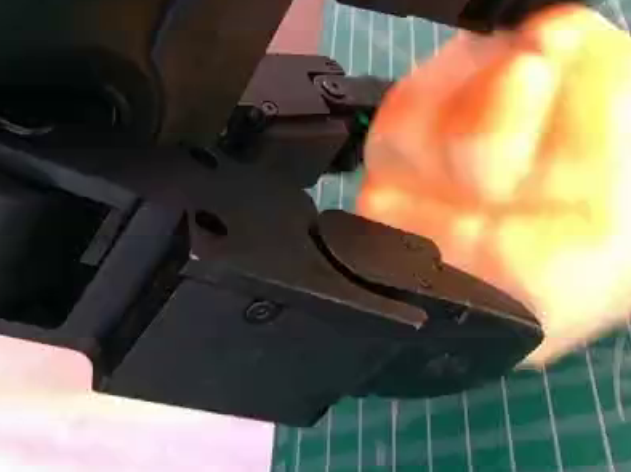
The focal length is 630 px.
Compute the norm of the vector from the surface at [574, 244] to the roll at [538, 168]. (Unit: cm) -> 1.5 centimeters
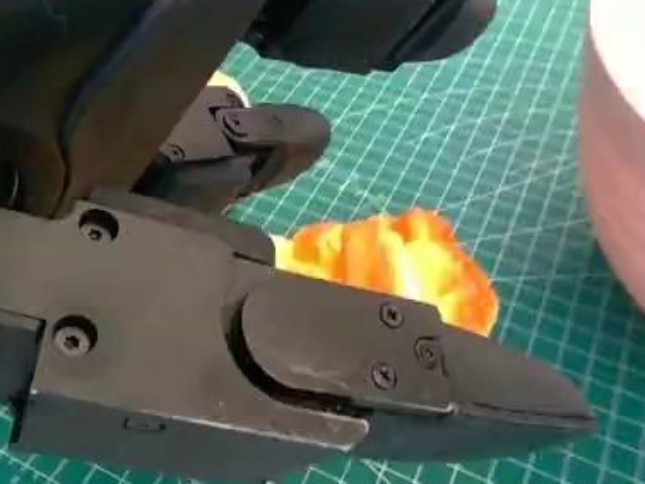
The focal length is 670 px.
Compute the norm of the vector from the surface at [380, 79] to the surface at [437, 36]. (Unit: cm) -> 21.1 centimeters
